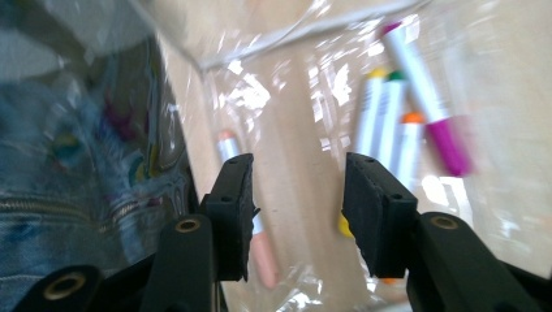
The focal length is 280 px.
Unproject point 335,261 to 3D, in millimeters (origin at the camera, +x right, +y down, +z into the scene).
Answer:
(50, 89, 236)

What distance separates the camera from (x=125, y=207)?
0.909ft

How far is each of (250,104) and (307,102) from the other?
50mm

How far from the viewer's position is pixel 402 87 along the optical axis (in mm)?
224

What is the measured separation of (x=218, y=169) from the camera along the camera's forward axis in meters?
0.248

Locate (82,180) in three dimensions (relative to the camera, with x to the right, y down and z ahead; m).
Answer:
(-0.185, 0.023, 0.269)

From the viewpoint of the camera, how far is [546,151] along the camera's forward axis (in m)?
0.226

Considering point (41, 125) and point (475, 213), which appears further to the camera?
point (41, 125)

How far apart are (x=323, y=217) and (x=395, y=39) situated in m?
0.158

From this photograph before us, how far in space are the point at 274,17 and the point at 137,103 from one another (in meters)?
0.169

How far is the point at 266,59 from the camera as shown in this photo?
247 mm

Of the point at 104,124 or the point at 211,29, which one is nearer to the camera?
the point at 211,29

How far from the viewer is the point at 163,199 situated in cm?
28.3

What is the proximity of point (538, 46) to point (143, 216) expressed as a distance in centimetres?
37.8

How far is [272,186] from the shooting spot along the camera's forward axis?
0.242 metres

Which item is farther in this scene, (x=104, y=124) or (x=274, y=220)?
(x=104, y=124)

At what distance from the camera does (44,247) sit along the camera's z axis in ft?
0.683

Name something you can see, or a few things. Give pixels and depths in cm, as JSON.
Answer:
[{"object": "pouch", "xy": [261, 59], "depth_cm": 24.7}]
